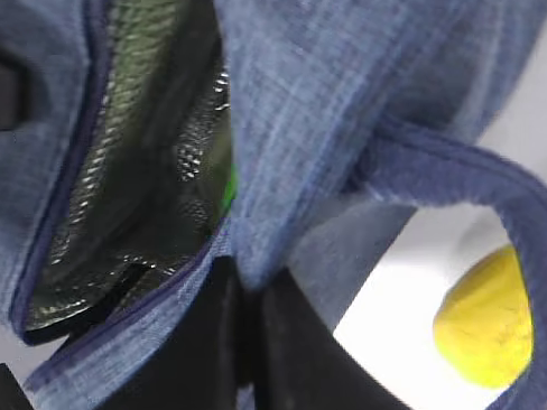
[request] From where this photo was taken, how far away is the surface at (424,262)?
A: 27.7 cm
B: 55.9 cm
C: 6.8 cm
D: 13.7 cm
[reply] A: 27.7 cm
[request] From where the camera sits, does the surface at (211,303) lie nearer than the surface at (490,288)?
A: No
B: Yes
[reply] B: Yes
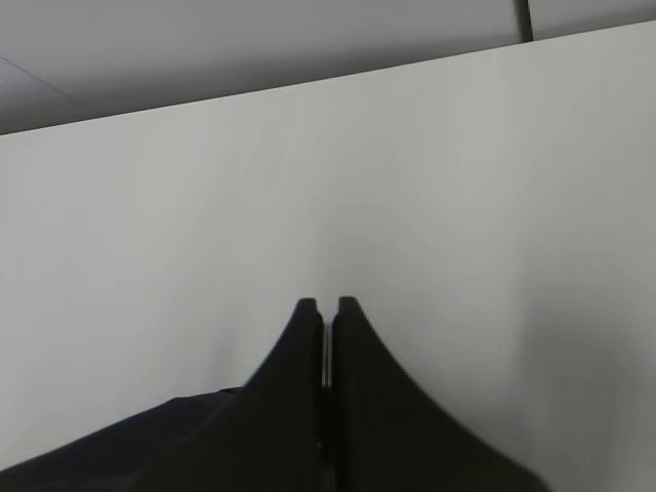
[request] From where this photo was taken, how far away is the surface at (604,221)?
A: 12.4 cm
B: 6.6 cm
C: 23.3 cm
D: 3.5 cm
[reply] C: 23.3 cm
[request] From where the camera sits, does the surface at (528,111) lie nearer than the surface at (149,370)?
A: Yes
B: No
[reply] A: Yes
